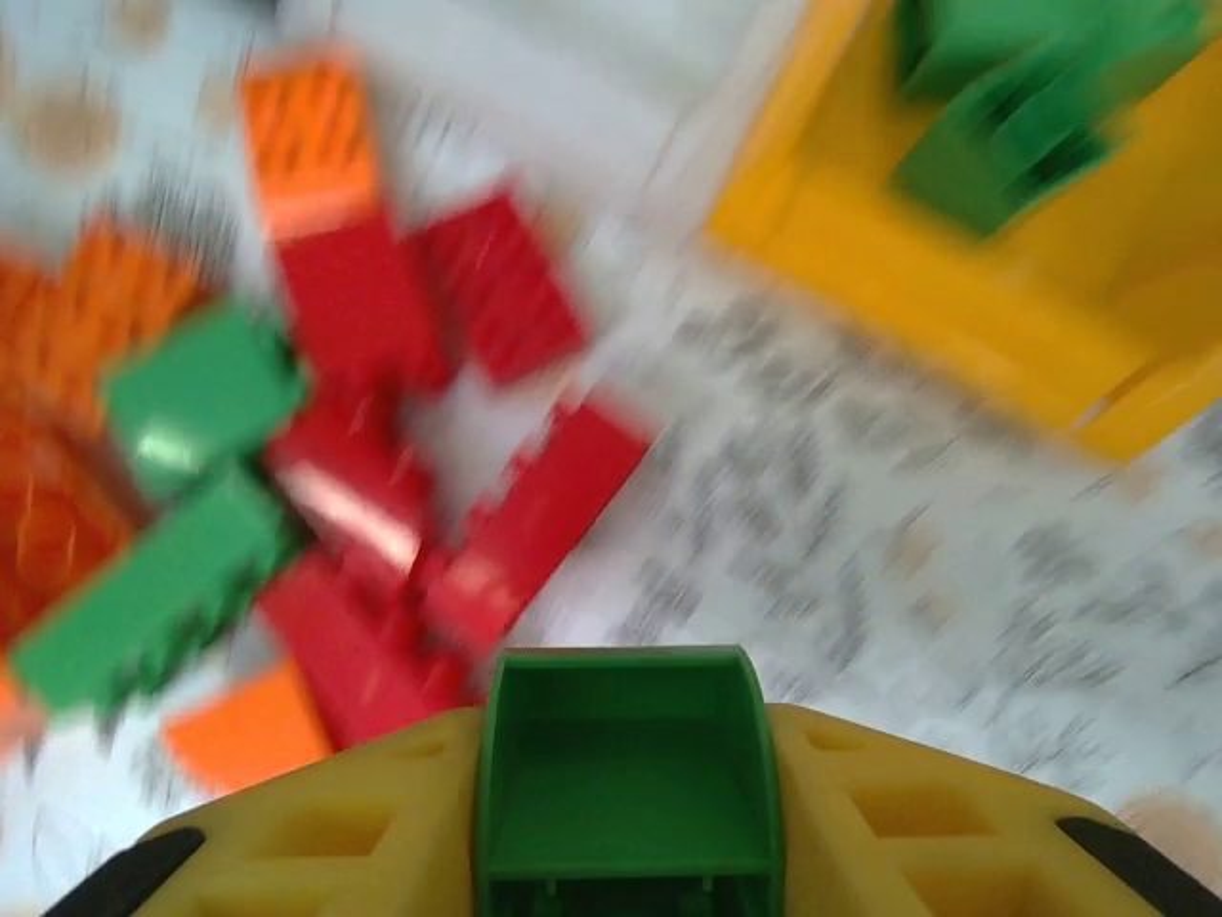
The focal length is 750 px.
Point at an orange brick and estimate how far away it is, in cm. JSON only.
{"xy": [312, 148], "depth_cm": 19.4}
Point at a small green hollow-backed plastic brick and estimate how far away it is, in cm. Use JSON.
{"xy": [631, 801], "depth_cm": 8.1}
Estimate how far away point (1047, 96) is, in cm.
17.7
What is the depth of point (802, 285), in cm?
18.3
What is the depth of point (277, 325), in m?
0.18
